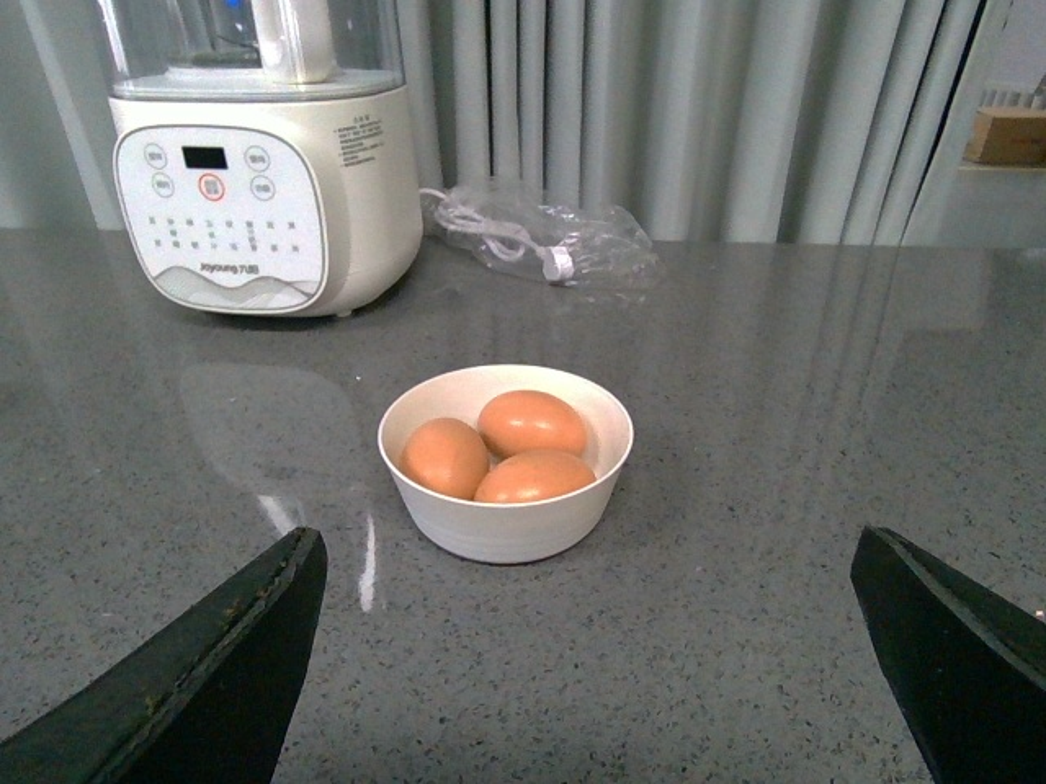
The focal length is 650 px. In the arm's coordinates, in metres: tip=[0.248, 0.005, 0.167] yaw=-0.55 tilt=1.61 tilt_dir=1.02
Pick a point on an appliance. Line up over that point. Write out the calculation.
Appliance: at (263, 159)
Going straight down, the gripper lands: below the picture
Offset right in the picture ≈ -0.181 m
Offset up in the picture ≈ 0.375 m
Picture right, in the arm's axes = (cos(yaw), sin(yaw)) = (cos(-0.55), sin(-0.55)) = (0.853, -0.523)
Picture up, in the arm's axes = (-sin(yaw), cos(yaw)) = (0.523, 0.853)
Move = offset right · picture right + offset up · picture up = -0.181 · (0.853, -0.523) + 0.375 · (0.523, 0.853) = (0.042, 0.415) m
Target = tip + move = (0.248, 0.005) + (0.042, 0.415) = (0.290, 0.420) m
Distance to move = √(0.042² + 0.415²) = 0.417 m
Lined up before moving (within 0.02 m)? 0.417 ≥ 0.02, so no
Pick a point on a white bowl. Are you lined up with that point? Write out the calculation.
White bowl: at (481, 531)
Going straight down, the gripper lands: below the picture
Offset right in the picture ≈ -0.028 m
Offset up in the picture ≈ 0.139 m
Picture right, in the arm's axes = (cos(yaw), sin(yaw)) = (cos(-0.55), sin(-0.55)) = (0.853, -0.523)
Picture up, in the arm's axes = (-sin(yaw), cos(yaw)) = (0.523, 0.853)
Move = offset right · picture right + offset up · picture up = -0.028 · (0.853, -0.523) + 0.139 · (0.523, 0.853) = (0.049, 0.133) m
Target = tip + move = (0.248, 0.005) + (0.049, 0.133) = (0.297, 0.138) m
Distance to move = √(0.049² + 0.133²) = 0.142 m
Lined up (within 0.02 m)? 0.142 ≥ 0.02, so no
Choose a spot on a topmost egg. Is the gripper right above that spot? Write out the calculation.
Topmost egg: at (525, 420)
Going straight down, the gripper lands: below the picture
Offset right in the picture ≈ -0.009 m
Offset up in the picture ≈ 0.208 m
Picture right, in the arm's axes = (cos(yaw), sin(yaw)) = (cos(-0.55), sin(-0.55)) = (0.853, -0.523)
Picture up, in the arm's axes = (-sin(yaw), cos(yaw)) = (0.523, 0.853)
Move = offset right · picture right + offset up · picture up = -0.009 · (0.853, -0.523) + 0.208 · (0.523, 0.853) = (0.101, 0.182) m
Target = tip + move = (0.248, 0.005) + (0.101, 0.182) = (0.349, 0.187) m
Distance to move = √(0.101² + 0.182²) = 0.208 m
Lined up (within 0.02 m)? 0.208 ≥ 0.02, so no
